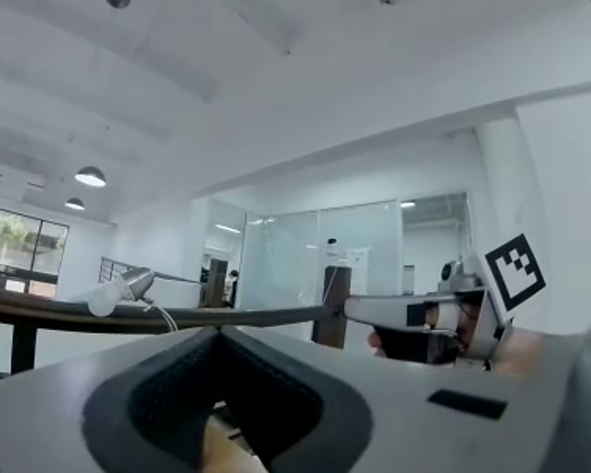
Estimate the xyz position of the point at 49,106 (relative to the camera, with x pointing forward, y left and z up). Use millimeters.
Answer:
(2172, 3935, 2210)

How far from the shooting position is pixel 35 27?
1.042m

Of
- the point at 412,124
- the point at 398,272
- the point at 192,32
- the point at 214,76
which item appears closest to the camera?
the point at 412,124

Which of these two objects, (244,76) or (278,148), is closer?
(278,148)

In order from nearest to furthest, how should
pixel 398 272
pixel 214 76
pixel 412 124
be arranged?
pixel 412 124
pixel 214 76
pixel 398 272

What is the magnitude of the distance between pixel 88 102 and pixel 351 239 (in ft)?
15.975

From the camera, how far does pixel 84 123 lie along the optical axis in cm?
277.1

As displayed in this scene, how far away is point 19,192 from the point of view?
2.939 m

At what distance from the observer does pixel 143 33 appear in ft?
5.887

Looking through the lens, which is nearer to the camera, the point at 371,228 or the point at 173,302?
the point at 173,302

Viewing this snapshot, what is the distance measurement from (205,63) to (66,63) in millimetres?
2041

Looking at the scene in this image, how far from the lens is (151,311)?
601 mm

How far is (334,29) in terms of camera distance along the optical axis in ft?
6.873

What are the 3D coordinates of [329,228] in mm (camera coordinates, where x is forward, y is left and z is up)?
(4129, -569, 129)

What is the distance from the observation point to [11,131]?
84.12 inches

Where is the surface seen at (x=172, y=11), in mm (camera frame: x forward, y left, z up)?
(1644, 1118, 2424)

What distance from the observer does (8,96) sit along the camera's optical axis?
1607 mm

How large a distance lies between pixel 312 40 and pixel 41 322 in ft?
10.485

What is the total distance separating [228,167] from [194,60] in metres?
1.532

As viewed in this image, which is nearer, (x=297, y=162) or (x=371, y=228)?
(x=297, y=162)

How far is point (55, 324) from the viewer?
369mm

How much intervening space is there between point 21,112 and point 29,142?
84.7cm

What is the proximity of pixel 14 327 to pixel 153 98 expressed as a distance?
3.738 metres
